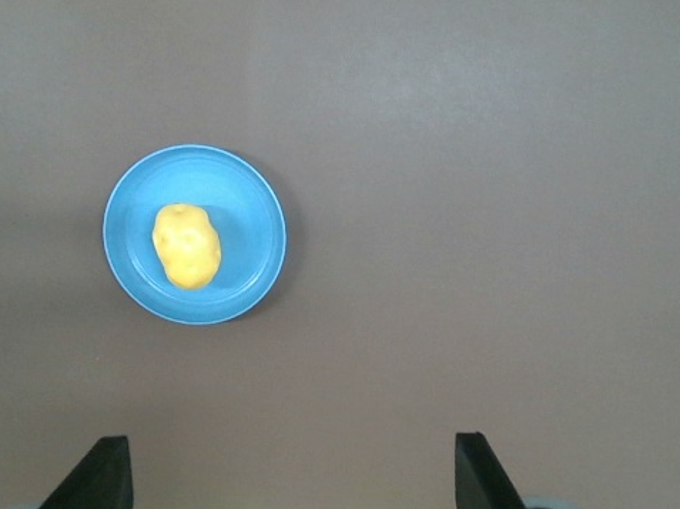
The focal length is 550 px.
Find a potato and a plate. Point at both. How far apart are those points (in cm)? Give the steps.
Potato: pixel (186, 245), depth ~ 56.1 cm
Plate: pixel (244, 204), depth ~ 60.5 cm
Offset in the image plane ~ 6.9 cm
Depth offset = 60.5 - 56.1 = 4.4 cm
Total distance = sqrt(offset in the image plane**2 + depth offset**2) = sqrt(6.9**2 + 4.4**2) = 8.2 cm
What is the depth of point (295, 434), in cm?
66.4
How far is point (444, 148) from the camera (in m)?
0.605
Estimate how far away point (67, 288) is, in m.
0.629
